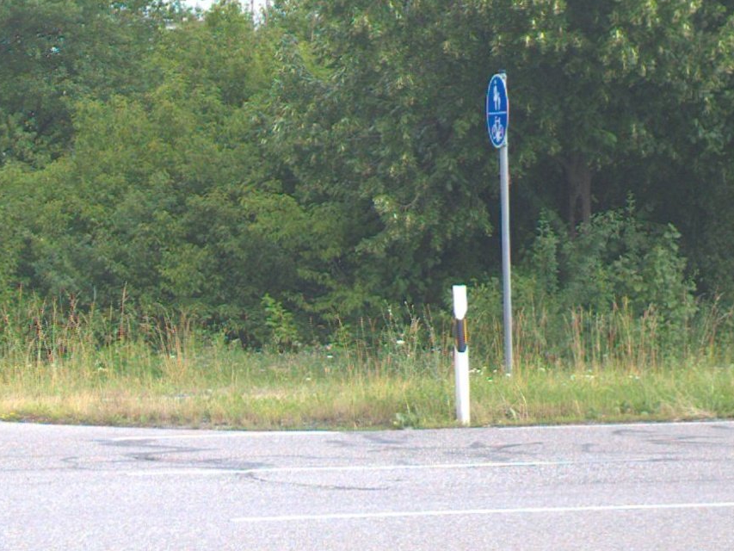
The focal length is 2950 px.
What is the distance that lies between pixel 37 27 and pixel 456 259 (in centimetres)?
722

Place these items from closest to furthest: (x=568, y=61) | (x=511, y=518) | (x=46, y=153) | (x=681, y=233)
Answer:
(x=511, y=518) → (x=568, y=61) → (x=681, y=233) → (x=46, y=153)

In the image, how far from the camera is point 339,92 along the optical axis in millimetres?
33043

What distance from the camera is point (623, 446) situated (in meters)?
19.2

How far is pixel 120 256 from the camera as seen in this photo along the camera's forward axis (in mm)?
32351

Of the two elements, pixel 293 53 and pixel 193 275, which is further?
pixel 293 53

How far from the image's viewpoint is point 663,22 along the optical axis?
94.0 feet

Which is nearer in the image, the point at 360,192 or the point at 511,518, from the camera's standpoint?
the point at 511,518

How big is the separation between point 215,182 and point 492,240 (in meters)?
3.39

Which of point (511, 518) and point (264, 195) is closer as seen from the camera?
point (511, 518)

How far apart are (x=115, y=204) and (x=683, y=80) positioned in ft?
23.6

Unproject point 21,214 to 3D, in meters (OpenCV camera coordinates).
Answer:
(-3.88, -0.68, 32.93)

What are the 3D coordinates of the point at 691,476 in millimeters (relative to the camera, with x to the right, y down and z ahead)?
(1810, 1114, 16657)

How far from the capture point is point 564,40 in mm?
28771

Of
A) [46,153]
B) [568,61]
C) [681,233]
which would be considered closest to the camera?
[568,61]

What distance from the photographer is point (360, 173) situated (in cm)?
3083

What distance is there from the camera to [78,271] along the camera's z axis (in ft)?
106

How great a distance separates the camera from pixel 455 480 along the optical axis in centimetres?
1645

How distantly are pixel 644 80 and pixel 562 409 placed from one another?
8628 millimetres

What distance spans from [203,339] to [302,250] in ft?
12.1

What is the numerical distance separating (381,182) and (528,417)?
9939mm

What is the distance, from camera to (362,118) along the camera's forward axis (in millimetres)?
33143

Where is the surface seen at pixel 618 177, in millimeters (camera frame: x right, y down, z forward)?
(3021, -1166, 35691)
